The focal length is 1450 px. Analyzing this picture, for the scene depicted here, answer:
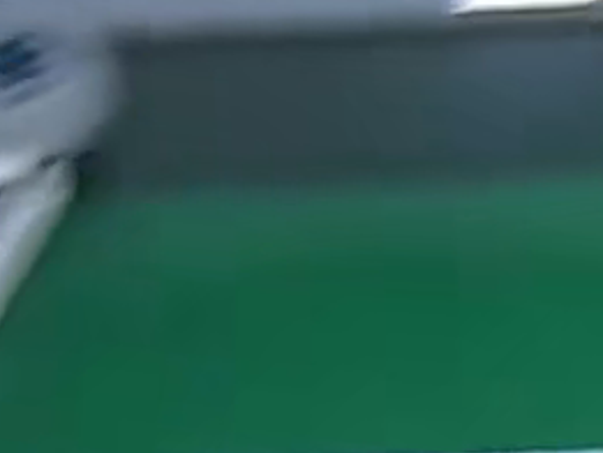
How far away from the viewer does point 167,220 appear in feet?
3.35

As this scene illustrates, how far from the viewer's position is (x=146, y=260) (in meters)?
1.01

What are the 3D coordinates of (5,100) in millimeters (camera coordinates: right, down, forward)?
(-126, -54, 621)

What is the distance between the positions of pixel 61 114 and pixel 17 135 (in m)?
0.02

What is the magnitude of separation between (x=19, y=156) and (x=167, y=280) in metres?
0.42

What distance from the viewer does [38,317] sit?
95.2 cm

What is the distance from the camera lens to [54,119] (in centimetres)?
62.5

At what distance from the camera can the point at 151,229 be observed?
39.91 inches

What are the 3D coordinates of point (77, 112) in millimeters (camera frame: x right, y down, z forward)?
(-97, -50, 631)

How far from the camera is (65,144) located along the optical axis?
2.053 feet

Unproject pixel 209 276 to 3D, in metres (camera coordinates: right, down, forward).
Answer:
(-0.068, 0.037, 1.073)

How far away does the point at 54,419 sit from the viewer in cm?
97.6

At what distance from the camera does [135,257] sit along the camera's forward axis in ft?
3.33

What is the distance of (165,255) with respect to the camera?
1024mm

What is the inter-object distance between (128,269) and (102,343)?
0.06 m

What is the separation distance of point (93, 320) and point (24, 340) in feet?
0.19
